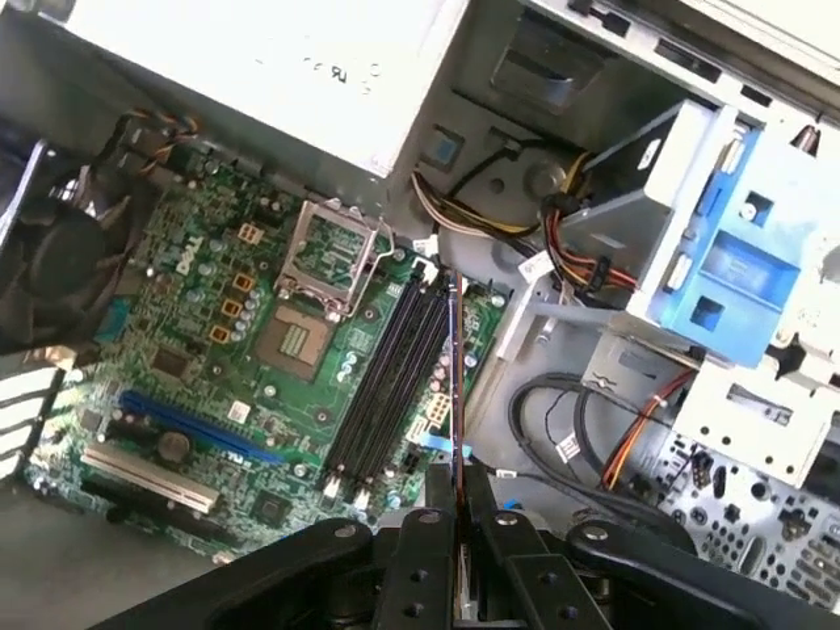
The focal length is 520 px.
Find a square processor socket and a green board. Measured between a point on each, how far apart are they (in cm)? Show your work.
Square processor socket: at (293, 341), depth ≈ 33.8 cm
Green board: at (202, 274), depth ≈ 33.2 cm
Gap in the image plane ≈ 7.2 cm
Depth gap = 33.8 - 33.2 = 0.6 cm
Total distance = √(gap in the image plane² + depth gap²) = √(7.2² + 0.6²) = 7.2 cm
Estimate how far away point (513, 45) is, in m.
0.197
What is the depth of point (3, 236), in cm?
18.7
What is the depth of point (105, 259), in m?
0.265
